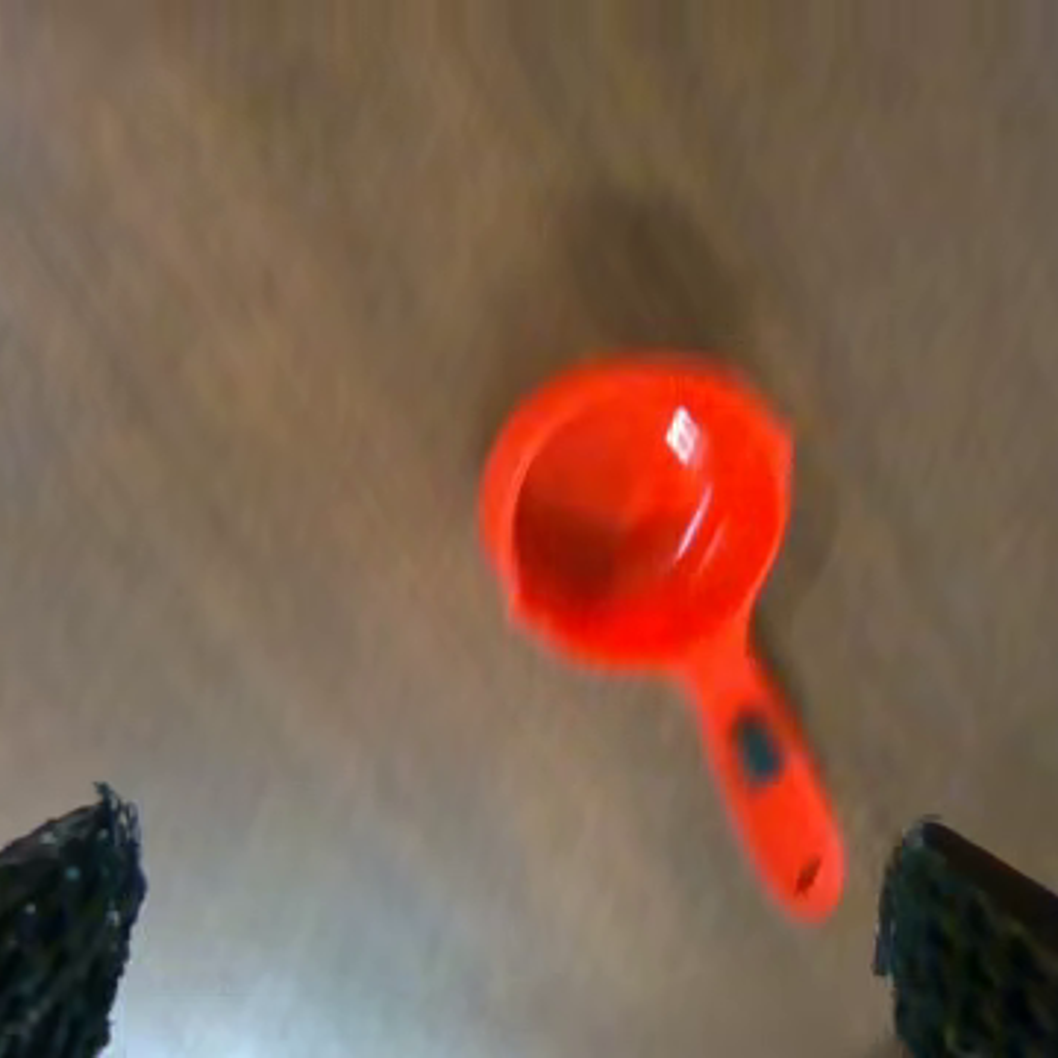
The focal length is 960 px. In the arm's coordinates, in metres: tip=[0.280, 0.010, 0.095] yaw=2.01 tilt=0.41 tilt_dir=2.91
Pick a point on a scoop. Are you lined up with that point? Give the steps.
Scoop: at (639, 530)
Spot straight below the gripper: (387, 623)
Offset right in the picture: about 0.053 m
Offset up in the picture: about 0.018 m
Picture right, in the arm's axes = (cos(yaw), sin(yaw)) = (cos(2.01), sin(2.01)) = (-0.425, 0.905)
Picture up, in the arm's axes = (-sin(yaw), cos(yaw)) = (-0.905, -0.425)
Move = offset right * picture right + offset up * picture up = 0.053 * (-0.425, 0.905) + 0.018 * (-0.905, -0.425) = (-0.039, 0.040) m
Goal = tip + move = (0.280, 0.010) + (-0.039, 0.040) = (0.241, 0.050) m
Length of the move = sqrt((-0.039)^2 + 0.040^2) = 0.056 m
Lined up (within 0.02 m)? 0.056 >= 0.02, so no
